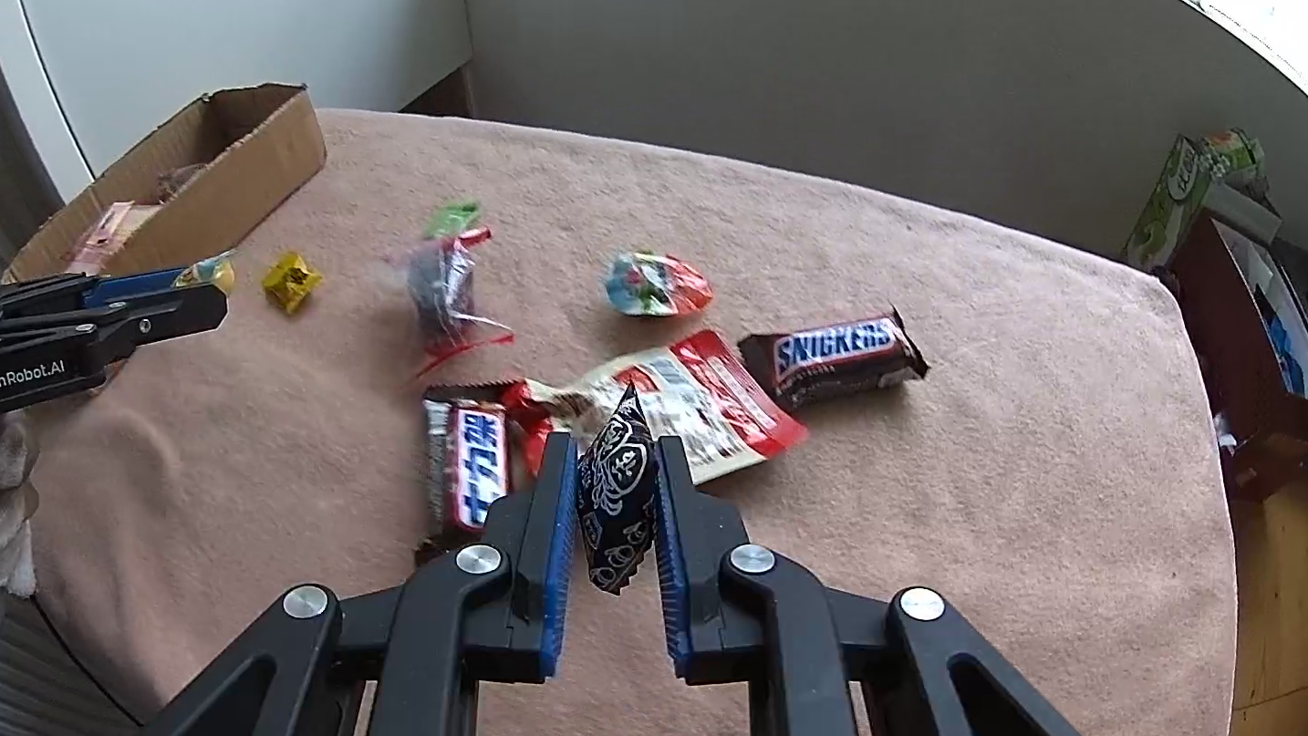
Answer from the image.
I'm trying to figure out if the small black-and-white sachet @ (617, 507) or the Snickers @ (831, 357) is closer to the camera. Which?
The small black-and-white sachet.
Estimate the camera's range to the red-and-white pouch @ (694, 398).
21.3 cm.
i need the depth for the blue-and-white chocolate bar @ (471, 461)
18.7 cm.
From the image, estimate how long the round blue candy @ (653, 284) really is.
5.0 cm.
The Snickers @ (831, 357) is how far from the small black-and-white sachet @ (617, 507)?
14.0 cm.
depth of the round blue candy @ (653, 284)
24.9 cm.
